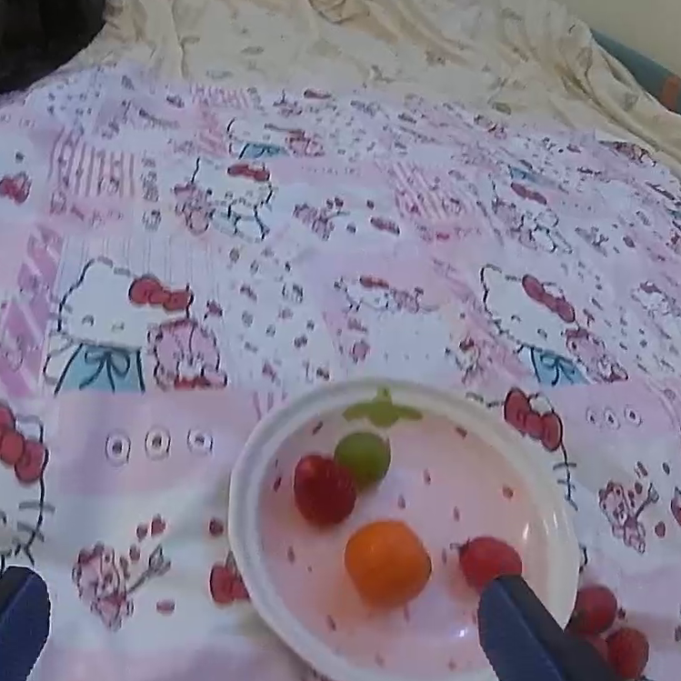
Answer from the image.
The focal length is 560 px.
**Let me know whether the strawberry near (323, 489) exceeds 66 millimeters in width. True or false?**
false

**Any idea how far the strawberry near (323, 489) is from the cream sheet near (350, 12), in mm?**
1281 millimeters

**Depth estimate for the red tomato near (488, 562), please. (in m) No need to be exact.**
0.27 meters

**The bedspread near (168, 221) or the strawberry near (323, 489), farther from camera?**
the bedspread

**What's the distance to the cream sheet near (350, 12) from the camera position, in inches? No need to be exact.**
42 inches

